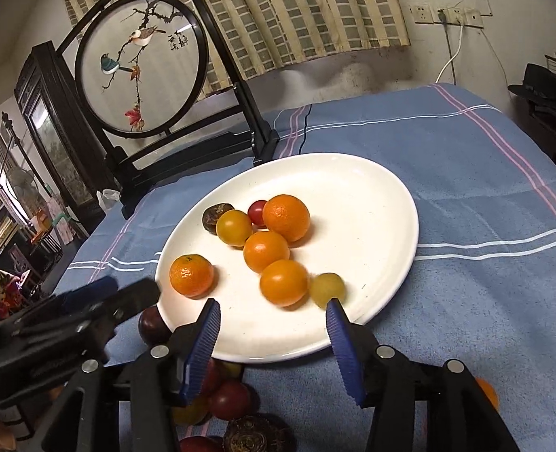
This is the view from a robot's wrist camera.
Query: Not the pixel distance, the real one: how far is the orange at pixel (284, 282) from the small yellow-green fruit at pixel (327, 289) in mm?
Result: 31 millimetres.
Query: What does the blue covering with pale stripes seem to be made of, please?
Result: It seems to be made of woven fabric.
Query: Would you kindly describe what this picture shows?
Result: Black gripper fingers reach toward a white bowl holding small round fruits on a striped blue cloth, with more fruits in front and a round decorative screen in a black frame behind.
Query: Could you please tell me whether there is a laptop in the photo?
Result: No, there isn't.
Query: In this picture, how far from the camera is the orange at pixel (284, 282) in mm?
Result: 169 millimetres.
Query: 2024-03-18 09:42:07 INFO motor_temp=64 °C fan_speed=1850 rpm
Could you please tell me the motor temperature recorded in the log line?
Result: The recorded motor temperature is 64 °C.
